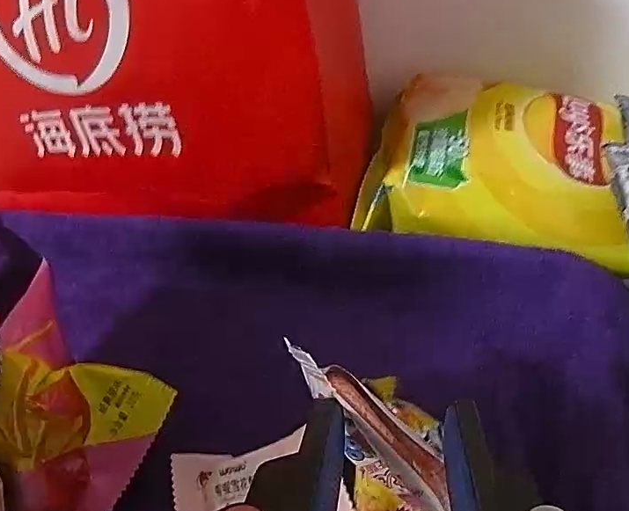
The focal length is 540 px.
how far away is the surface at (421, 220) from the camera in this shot 24.1 centimetres
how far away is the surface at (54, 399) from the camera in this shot 17.9 centimetres
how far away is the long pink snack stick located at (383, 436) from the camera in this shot 14.3 centimetres
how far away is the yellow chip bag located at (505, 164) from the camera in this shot 24.2 centimetres
